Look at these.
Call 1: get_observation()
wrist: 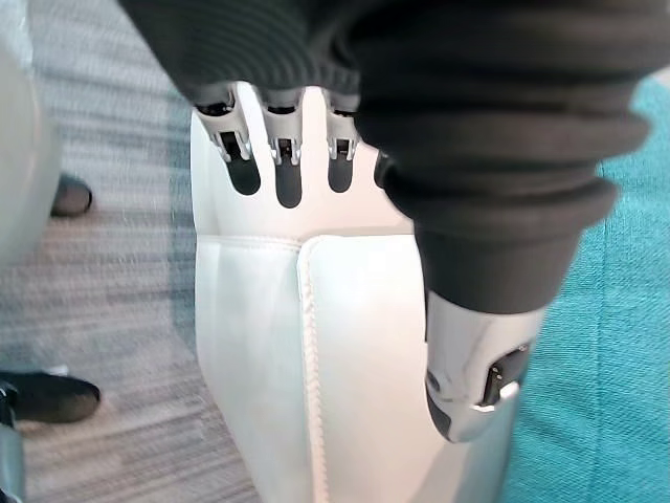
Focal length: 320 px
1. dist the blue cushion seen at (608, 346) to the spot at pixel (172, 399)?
around 60.7 cm
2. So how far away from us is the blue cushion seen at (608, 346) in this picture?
around 21.0 cm
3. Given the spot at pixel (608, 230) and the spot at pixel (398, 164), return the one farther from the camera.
the spot at pixel (608, 230)
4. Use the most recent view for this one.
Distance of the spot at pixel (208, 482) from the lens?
around 57.4 cm
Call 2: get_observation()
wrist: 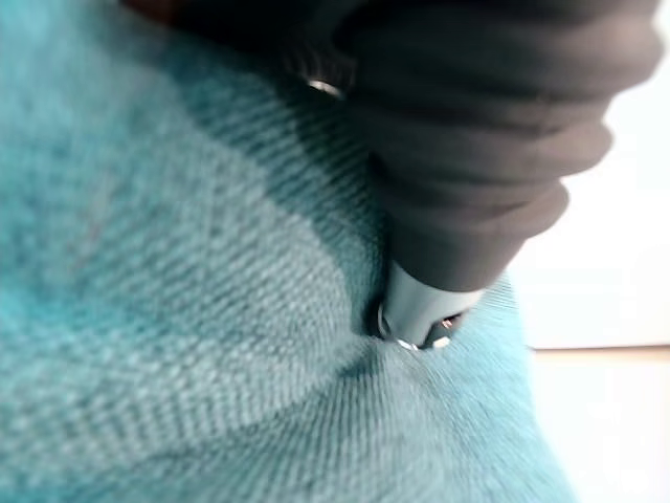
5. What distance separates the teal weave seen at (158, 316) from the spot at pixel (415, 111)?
around 5.9 cm
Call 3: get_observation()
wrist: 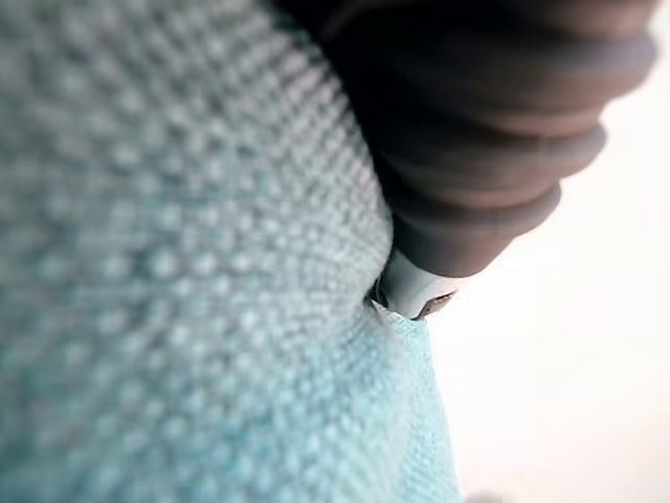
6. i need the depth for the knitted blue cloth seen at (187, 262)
around 5.1 cm
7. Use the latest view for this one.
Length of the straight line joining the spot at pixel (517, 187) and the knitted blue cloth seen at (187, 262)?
around 6.4 cm
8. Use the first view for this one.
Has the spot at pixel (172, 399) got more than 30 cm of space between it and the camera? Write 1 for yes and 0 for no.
1
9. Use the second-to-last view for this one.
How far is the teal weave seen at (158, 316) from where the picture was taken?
around 5.8 cm
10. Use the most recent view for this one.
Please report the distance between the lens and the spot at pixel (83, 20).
around 3.8 cm
